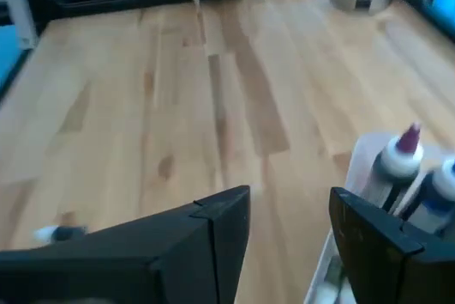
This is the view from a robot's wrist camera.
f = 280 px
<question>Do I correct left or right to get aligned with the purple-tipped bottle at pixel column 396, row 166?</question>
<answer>Right</answer>
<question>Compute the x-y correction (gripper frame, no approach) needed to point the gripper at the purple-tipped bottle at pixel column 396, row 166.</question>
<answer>Right: 86 millimeters and down: 29 millimeters</answer>
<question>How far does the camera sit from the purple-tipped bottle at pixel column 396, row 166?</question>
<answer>Around 209 millimeters</answer>
